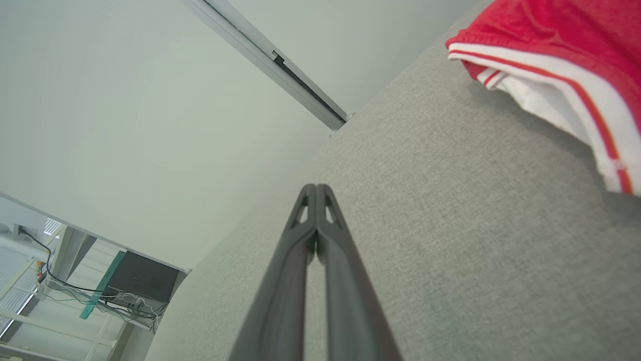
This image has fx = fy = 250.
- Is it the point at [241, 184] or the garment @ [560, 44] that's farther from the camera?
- the point at [241, 184]
